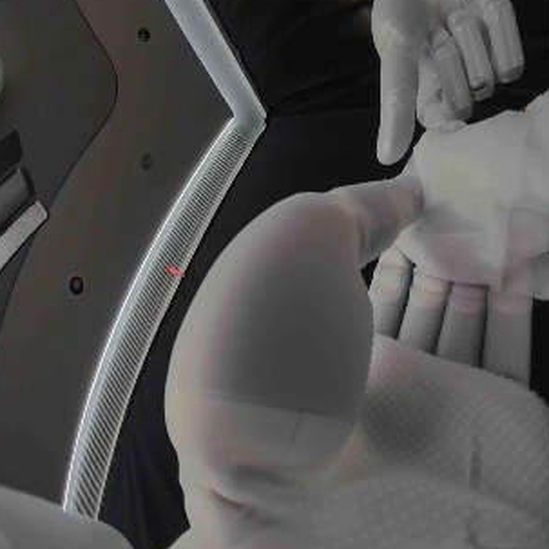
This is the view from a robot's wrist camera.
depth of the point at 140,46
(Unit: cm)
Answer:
96.5 centimetres
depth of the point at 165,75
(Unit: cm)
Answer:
108.1 centimetres
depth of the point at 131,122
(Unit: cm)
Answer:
105.7 centimetres
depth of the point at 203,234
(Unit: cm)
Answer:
136.0 centimetres
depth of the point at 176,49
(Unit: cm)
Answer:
106.5 centimetres
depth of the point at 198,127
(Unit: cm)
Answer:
125.9 centimetres
